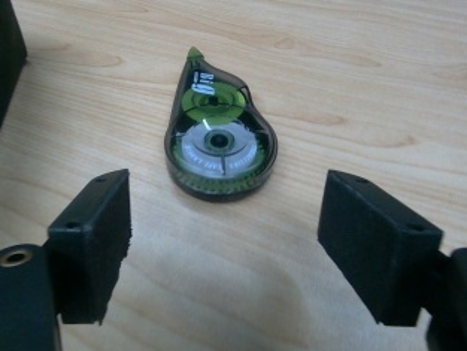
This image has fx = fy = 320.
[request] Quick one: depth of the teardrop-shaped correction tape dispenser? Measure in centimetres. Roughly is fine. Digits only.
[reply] 14
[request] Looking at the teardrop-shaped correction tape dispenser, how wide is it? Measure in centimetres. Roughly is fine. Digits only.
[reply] 5
